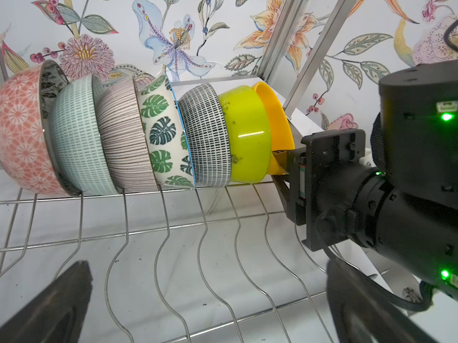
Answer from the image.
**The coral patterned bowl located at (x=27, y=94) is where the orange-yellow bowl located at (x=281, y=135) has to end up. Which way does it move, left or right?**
left

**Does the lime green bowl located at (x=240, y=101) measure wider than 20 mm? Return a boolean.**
True

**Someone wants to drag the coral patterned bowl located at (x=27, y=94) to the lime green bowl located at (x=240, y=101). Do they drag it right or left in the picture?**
right

